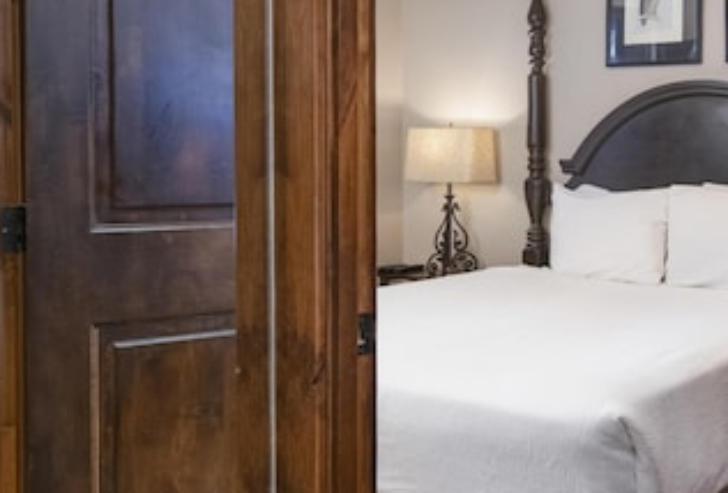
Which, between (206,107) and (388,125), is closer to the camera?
(206,107)

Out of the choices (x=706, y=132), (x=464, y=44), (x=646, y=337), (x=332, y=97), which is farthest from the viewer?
(x=464, y=44)

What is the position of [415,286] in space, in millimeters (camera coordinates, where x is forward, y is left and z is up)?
(4185, -218, -169)

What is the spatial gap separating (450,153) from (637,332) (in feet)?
8.16

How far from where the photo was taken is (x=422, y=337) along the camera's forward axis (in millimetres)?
3046

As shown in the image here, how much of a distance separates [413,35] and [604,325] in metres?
3.24

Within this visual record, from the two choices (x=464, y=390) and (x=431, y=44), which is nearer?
(x=464, y=390)

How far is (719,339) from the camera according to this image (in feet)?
9.41

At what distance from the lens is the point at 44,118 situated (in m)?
2.17

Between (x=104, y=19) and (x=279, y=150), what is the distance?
99 centimetres

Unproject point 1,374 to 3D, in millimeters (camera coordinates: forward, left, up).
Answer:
(2130, 737, -263)

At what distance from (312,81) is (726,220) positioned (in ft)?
10.6

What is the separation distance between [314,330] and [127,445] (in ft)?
3.35

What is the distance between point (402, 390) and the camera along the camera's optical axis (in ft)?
8.32

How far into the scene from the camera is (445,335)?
3.07 m

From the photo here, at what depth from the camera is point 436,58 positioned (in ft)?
19.3

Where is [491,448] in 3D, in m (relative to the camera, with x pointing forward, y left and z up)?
(2.32, -0.30, -0.47)

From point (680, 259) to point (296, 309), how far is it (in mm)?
3261

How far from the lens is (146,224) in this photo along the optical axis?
2.27m

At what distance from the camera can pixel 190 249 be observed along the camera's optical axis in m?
2.32

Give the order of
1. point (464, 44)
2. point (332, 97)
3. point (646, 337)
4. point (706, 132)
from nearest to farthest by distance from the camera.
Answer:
1. point (332, 97)
2. point (646, 337)
3. point (706, 132)
4. point (464, 44)

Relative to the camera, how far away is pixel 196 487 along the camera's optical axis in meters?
2.33

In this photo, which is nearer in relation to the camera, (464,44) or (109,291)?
(109,291)
